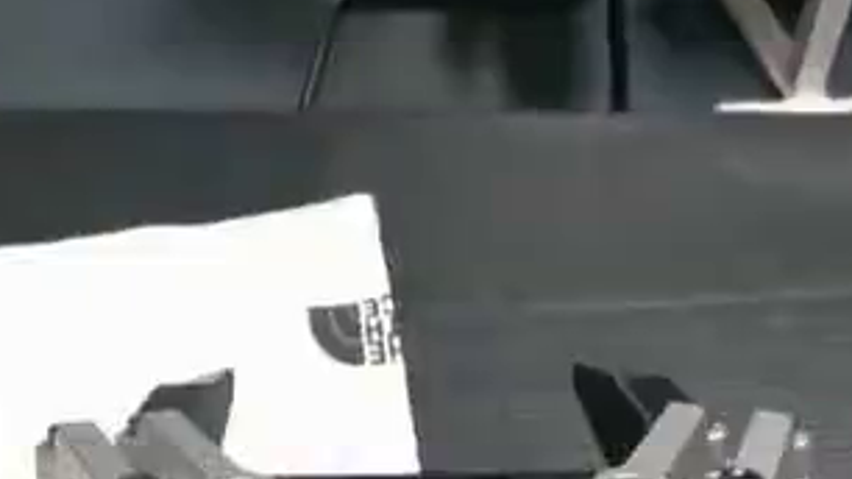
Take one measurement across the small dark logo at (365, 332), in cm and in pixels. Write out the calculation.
Physical size ≈ 2.4 cm
Edges: (318, 340), (395, 328)
Size in pixels = √((395 − 318)² + (340 − 328)²) = 78 px
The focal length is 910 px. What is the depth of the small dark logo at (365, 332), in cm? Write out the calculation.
Depth = focal length × physical size / size in pixels = 910 × 2.4 / 78 = 28.0 cm
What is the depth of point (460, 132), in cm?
35.0
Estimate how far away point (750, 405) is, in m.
0.251
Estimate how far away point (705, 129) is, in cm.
34.2
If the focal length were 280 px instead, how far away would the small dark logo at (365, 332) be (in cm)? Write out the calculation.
Depth = focal length × physical size / size in pixels = 280 × 2.4 / 78 = 8.6 cm
